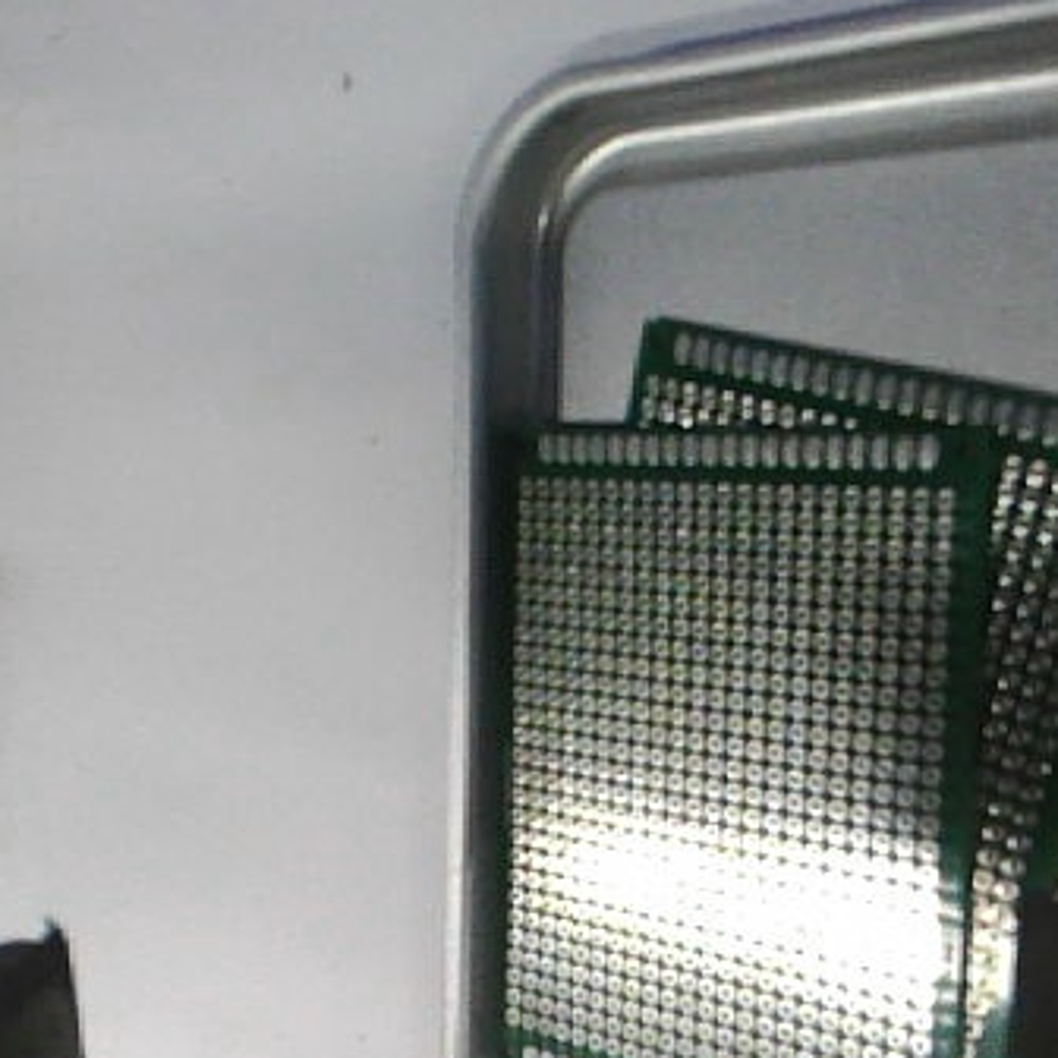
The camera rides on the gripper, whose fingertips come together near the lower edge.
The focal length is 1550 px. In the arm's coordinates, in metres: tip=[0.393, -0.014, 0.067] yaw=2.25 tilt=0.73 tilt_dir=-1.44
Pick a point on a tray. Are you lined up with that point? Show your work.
Tray: pixel (839, 67)
Going straight down, the gripper lands at: (893, 911)
Offset right in the picture ≈ -0.001 m
Offset up in the picture ≈ 0.087 m
Picture right, in the arm's axes = (cos(yaw), sin(yaw)) = (cos(2.25), sin(2.25)) = (-0.628, 0.778)
Picture up, in the arm's axes = (-sin(yaw), cos(yaw)) = (-0.778, -0.628)
Move = offset right · picture right + offset up · picture up = -0.001 · (-0.628, 0.778) + 0.087 · (-0.778, -0.628) = (-0.067, -0.055) m
Target = tip + move = (0.393, -0.014) + (-0.067, -0.055) = (0.326, -0.069) m
Length of the move = √((-0.067)² + (-0.055)²) = 0.087 m
Lined up (within 0.02 m)? 0.087 ≥ 0.02, so no
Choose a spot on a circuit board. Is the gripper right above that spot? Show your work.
Circuit board: pixel (763, 795)
Going straight down, the gripper lands at: (893, 911)
Offset right in the picture ≈ -0.014 m
Offset up in the picture ≈ 0.011 m
Picture right, in the arm's axes = (cos(yaw), sin(yaw)) = (cos(2.25), sin(2.25)) = (-0.628, 0.778)
Picture up, in the arm's axes = (-sin(yaw), cos(yaw)) = (-0.778, -0.628)
Move = offset right · picture right + offset up · picture up = -0.014 · (-0.628, 0.778) + 0.011 · (-0.778, -0.628) = (0.000, -0.018) m
Target = tip + move = (0.393, -0.014) + (0.000, -0.018) = (0.393, -0.032) m
Length of the move = √(0.000² + (-0.018)²) = 0.018 m
Lined up (within 0.02 m)? 0.018 < 0.02, so yes
